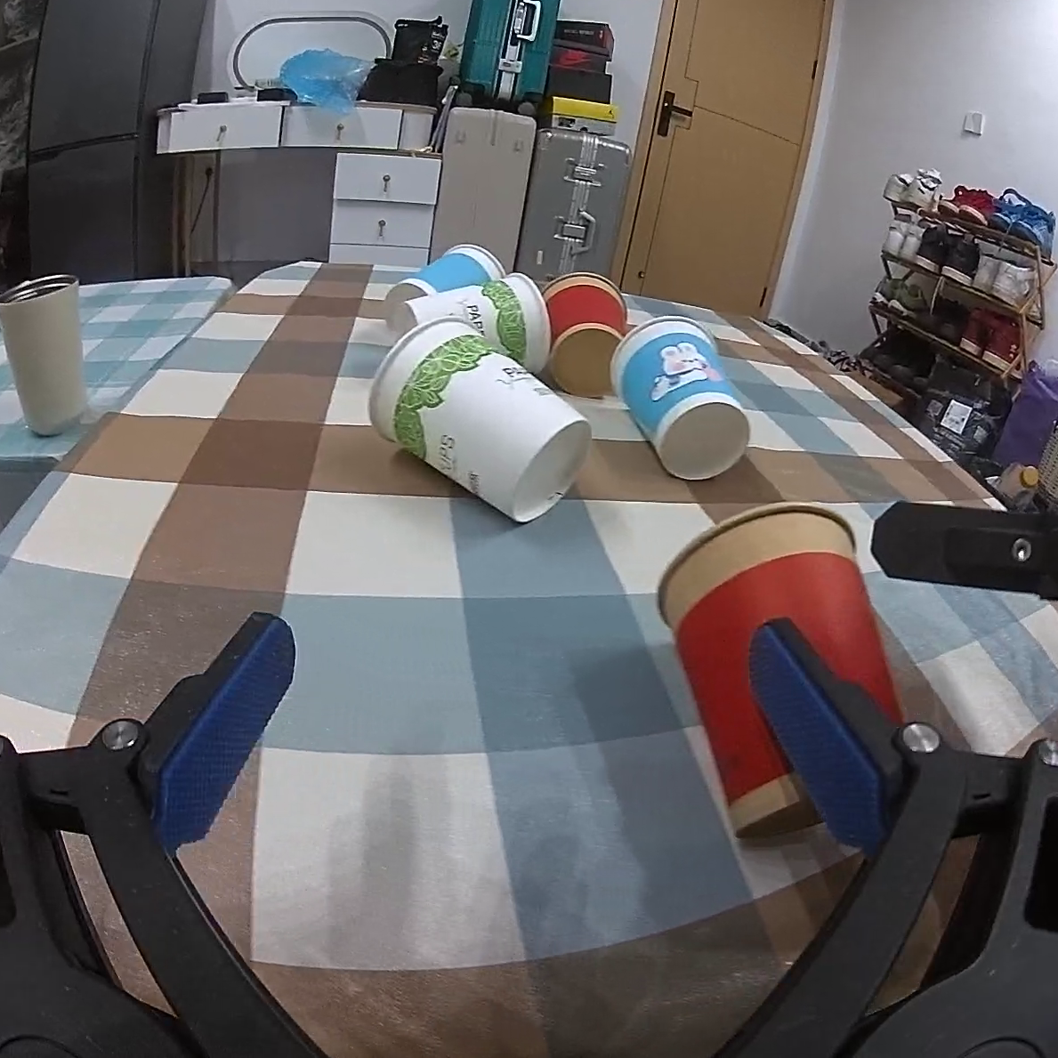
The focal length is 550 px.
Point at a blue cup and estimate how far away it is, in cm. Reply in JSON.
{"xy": [681, 396], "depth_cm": 32.0}
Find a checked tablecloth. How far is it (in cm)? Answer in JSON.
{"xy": [392, 611], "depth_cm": 20.9}
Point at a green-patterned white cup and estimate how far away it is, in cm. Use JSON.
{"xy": [476, 415], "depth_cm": 25.3}
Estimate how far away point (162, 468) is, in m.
0.257
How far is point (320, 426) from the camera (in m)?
0.324
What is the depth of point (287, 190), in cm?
224.5
